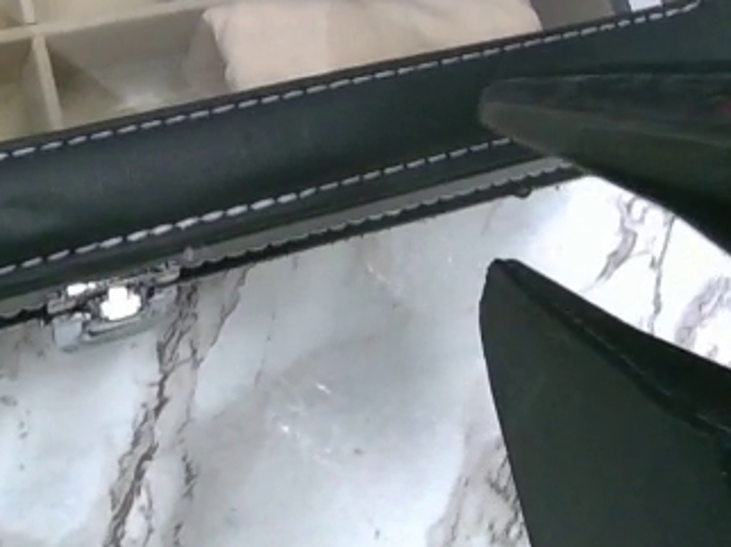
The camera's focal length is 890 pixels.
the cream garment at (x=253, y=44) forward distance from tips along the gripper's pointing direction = 79 millimetres
